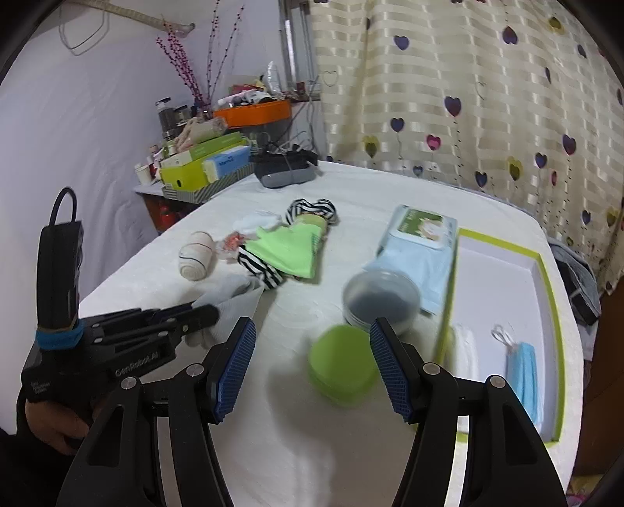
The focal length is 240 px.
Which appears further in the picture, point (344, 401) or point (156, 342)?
point (344, 401)

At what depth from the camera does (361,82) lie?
21.69 inches

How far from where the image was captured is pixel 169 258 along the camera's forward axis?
1.228 ft

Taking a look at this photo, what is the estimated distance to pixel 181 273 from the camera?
0.306 meters

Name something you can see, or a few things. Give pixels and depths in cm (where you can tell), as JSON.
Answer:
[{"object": "blue face mask", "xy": [525, 374]}, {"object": "lime-green plastic jar", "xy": [343, 367], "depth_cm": 15.3}]

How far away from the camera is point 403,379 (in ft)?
0.234

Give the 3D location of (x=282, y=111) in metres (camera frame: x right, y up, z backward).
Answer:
(-0.103, 0.565, -0.774)

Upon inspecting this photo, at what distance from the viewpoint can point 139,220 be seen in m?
0.997

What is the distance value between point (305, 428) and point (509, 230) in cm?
47.1

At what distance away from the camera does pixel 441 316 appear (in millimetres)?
235

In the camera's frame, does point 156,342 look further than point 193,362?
No

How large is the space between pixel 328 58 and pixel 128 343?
29.59 inches

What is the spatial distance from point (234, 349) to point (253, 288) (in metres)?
0.145

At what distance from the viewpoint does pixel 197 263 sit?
0.304 metres

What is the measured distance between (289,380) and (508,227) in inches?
18.41

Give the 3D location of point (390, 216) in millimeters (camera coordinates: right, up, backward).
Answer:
(142, 80, -404)

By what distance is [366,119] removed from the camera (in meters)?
0.624

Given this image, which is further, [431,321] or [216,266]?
[216,266]
